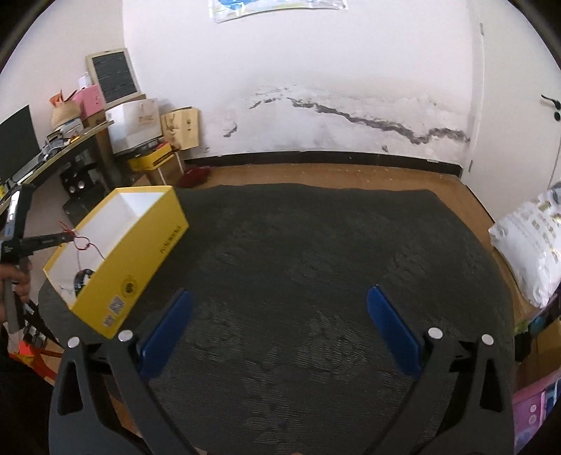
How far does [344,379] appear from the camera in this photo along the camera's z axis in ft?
0.673

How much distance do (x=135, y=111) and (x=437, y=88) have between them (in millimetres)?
2157

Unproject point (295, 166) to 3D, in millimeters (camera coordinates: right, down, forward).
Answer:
(108, -498, 1627)

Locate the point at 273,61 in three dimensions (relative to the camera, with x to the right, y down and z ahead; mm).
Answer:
(-59, -1168, 1157)

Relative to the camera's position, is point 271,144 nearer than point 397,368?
No

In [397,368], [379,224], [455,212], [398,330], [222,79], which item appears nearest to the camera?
[398,330]

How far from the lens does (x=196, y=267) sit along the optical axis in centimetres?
36.5

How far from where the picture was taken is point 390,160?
148.6cm

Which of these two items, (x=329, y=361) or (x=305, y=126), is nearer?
(x=329, y=361)

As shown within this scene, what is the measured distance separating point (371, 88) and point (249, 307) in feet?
5.110

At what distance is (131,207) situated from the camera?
0.450 meters

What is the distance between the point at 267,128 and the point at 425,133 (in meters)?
1.243

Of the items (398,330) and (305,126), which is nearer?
(398,330)

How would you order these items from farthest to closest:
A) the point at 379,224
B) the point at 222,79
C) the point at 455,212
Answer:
the point at 222,79 > the point at 455,212 > the point at 379,224

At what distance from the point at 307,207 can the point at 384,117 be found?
4.347 feet

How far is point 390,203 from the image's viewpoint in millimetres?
453

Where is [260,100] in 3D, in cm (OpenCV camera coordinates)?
(-15.8, -95.2, 137.0)

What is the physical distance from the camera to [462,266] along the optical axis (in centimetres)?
29.4

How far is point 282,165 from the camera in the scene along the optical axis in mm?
1661

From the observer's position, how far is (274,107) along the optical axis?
4.589 feet

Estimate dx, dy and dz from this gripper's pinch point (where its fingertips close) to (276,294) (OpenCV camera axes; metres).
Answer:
(-0.009, 0.060, 0.182)

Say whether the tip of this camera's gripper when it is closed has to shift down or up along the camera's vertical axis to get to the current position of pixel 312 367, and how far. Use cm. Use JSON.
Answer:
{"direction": "down", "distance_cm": 13.3}

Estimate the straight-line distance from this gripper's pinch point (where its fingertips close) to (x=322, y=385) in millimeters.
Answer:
173

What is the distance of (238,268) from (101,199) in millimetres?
1212

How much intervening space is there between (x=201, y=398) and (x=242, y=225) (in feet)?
1.091

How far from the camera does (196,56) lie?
1.145 meters

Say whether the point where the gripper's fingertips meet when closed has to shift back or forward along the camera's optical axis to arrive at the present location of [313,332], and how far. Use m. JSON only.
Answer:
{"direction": "forward", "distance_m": 0.131}
